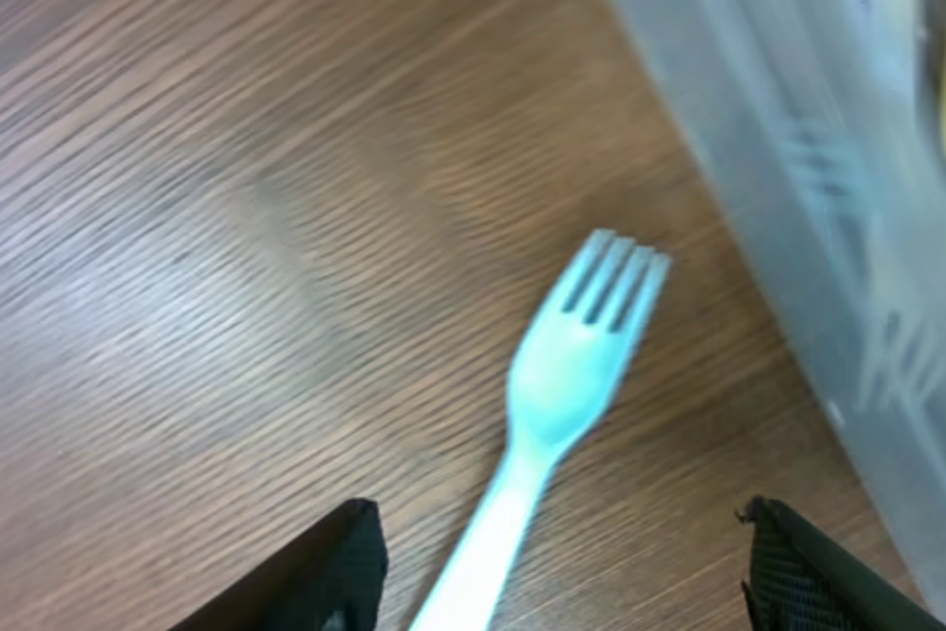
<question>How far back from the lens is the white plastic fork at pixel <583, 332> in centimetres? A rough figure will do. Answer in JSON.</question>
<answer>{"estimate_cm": 16}</answer>
